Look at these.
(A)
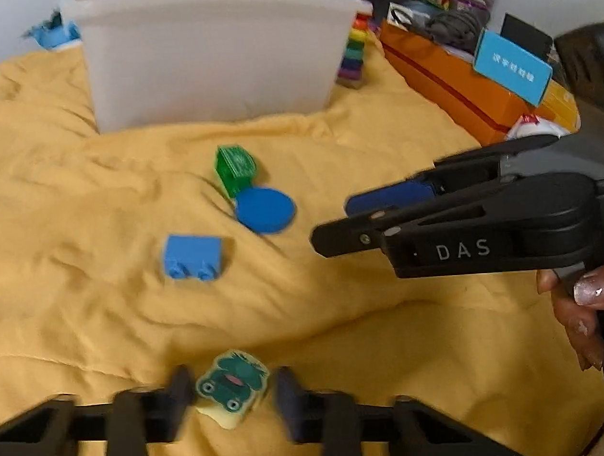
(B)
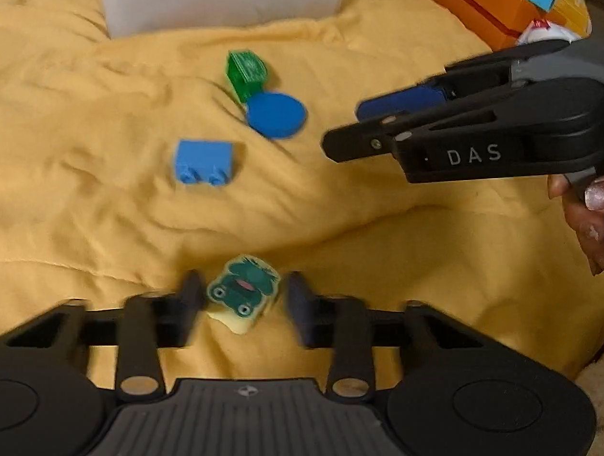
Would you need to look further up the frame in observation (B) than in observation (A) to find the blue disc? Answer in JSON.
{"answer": "yes"}
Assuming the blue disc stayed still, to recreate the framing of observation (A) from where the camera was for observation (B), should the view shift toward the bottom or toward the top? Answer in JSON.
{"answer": "toward the top"}
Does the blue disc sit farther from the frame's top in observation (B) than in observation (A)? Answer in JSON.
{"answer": "no"}
